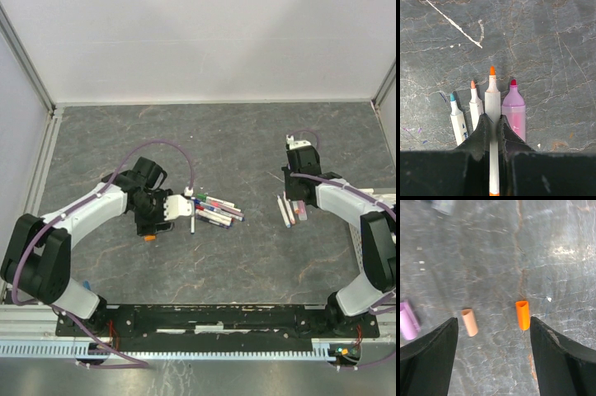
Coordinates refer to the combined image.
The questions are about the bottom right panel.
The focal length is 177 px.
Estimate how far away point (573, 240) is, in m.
0.148
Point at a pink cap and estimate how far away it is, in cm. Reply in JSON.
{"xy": [405, 320], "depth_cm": 18.8}
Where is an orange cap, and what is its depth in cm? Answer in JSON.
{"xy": [522, 314], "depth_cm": 18.1}
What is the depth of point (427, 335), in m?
0.104
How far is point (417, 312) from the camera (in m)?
0.205
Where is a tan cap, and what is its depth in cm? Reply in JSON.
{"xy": [469, 322], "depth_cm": 19.1}
